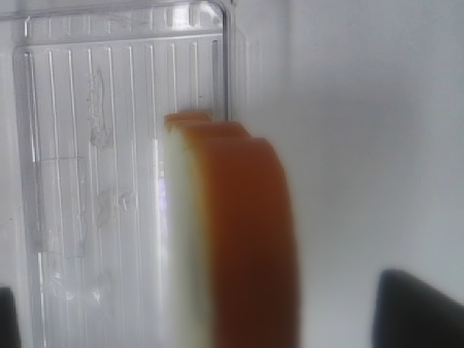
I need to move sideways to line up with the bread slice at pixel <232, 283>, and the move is 0.009 m right.
